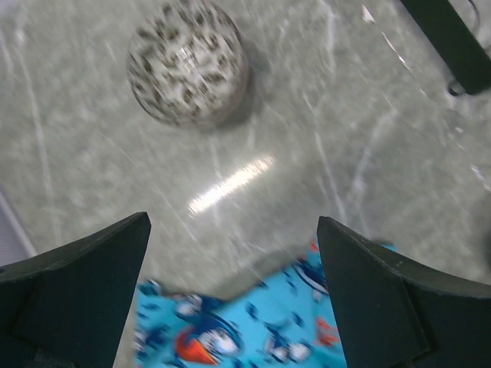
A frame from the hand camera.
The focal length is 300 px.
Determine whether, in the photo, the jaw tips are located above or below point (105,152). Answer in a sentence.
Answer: In the photo, the jaw tips are below point (105,152).
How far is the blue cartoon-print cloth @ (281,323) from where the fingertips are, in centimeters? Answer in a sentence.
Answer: It measures 19.7 cm.
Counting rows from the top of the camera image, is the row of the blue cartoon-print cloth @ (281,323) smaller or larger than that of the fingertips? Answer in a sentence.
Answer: The row number is larger for the blue cartoon-print cloth @ (281,323).
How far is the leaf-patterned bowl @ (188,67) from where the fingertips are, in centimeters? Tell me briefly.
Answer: 23.7 cm.
